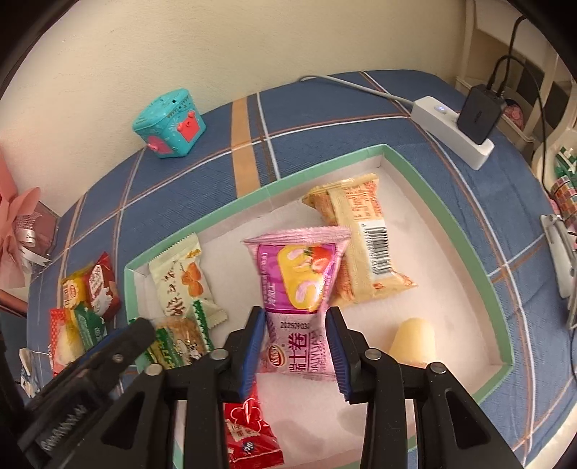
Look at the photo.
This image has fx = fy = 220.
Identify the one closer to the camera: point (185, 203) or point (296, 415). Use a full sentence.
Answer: Weighing point (185, 203) against point (296, 415) for camera distance, the nearer is point (296, 415).
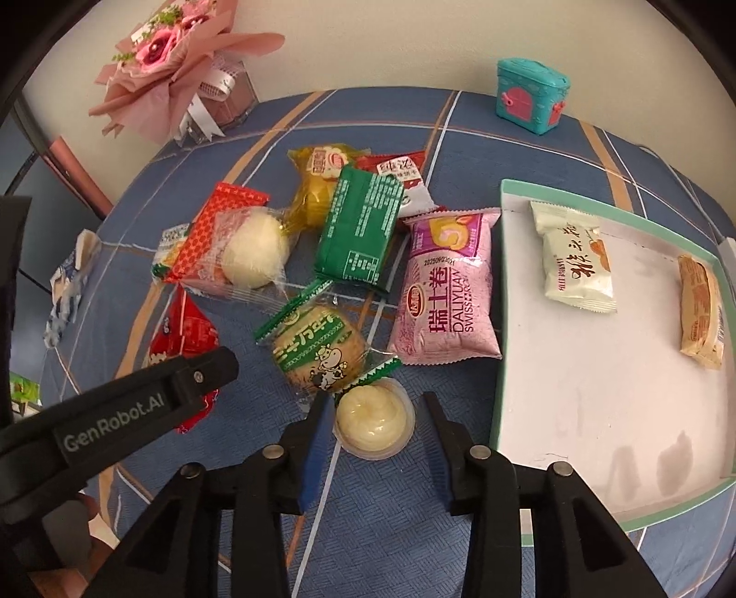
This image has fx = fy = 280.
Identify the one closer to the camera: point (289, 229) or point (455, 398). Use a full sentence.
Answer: Weighing point (289, 229) against point (455, 398) for camera distance, the nearer is point (455, 398).
